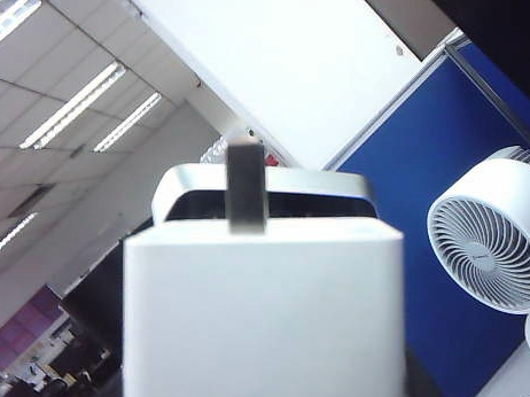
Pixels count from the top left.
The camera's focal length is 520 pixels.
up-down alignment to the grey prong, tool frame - Up 3 centimeters
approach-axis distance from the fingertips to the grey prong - 1 centimeter
